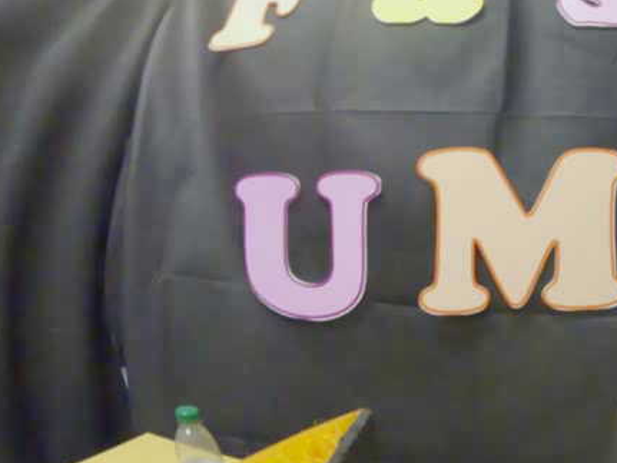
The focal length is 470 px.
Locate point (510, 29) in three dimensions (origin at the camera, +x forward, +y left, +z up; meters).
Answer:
(0.752, -0.345, 0.445)

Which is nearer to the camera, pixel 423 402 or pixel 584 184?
pixel 584 184

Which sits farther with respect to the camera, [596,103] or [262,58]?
[262,58]

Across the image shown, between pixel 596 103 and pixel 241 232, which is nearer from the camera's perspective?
pixel 596 103

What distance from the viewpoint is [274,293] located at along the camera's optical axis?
2.968 ft

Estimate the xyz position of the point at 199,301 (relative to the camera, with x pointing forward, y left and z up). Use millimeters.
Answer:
(966, 238, -161)

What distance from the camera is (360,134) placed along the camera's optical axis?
863 millimetres

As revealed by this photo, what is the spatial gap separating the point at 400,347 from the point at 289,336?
0.710 feet

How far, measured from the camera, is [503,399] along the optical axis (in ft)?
2.30

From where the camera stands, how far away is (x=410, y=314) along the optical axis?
2.581 feet

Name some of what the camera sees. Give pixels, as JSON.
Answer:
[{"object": "clear bottle", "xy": [196, 443]}]

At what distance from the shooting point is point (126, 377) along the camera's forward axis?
98.9 centimetres

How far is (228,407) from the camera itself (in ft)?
3.02

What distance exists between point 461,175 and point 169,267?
651 mm

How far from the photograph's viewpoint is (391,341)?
0.80 m

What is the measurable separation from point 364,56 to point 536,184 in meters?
0.46

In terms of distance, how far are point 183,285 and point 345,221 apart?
0.40 meters

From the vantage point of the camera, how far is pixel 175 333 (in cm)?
98.1
